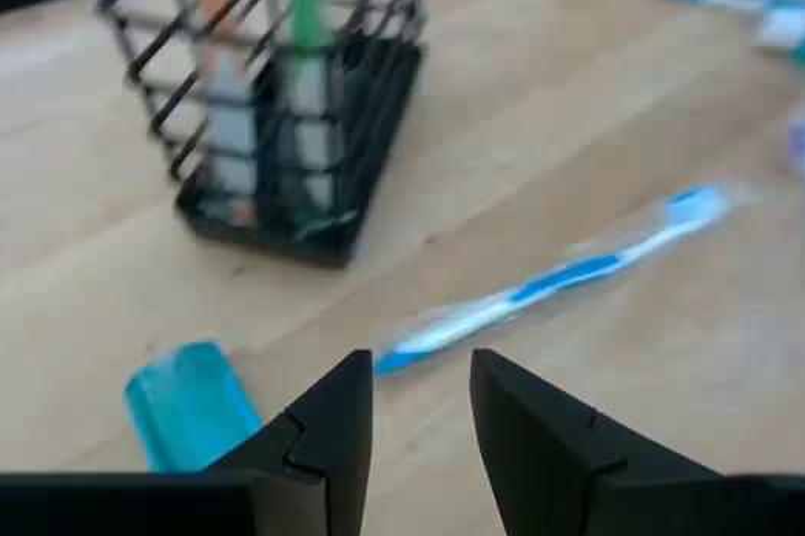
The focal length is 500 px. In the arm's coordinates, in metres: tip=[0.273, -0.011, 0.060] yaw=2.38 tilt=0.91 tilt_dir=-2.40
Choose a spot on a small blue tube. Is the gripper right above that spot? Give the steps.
Small blue tube: pixel (188, 404)
Where the gripper would land: (384, 449)
Offset right in the image: about -0.066 m
Offset up in the image: about 0.010 m
Image right, in the arm's axes = (cos(yaw), sin(yaw)) = (cos(2.38), sin(2.38)) = (-0.724, 0.690)
Image up, in the arm's axes = (-sin(yaw), cos(yaw)) = (-0.690, -0.724)
Move = offset right * image right + offset up * image up = -0.066 * (-0.724, 0.690) + 0.010 * (-0.690, -0.724) = (0.041, -0.053) m
Goal = tip + move = (0.273, -0.011) + (0.041, -0.053) = (0.314, -0.064) m
Distance to move = sqrt(0.041^2 + (-0.053)^2) = 0.067 m
Lined up (within 0.02 m)? 0.067 >= 0.02, so no
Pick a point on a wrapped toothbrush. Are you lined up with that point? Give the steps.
Wrapped toothbrush: pixel (552, 285)
Where the gripper would land: (384, 449)
Offset right in the image: about 0.069 m
Offset up in the image: about 0.065 m
Image right, in the arm's axes = (cos(yaw), sin(yaw)) = (cos(2.38), sin(2.38)) = (-0.724, 0.690)
Image up, in the arm's axes = (-sin(yaw), cos(yaw)) = (-0.690, -0.724)
Move = offset right * image right + offset up * image up = 0.069 * (-0.724, 0.690) + 0.065 * (-0.690, -0.724) = (-0.095, 0.001) m
Goal = tip + move = (0.273, -0.011) + (-0.095, 0.001) = (0.178, -0.010) m
Distance to move = sqrt((-0.095)^2 + 0.001^2) = 0.095 m
Lined up (within 0.02 m)? 0.095 >= 0.02, so no
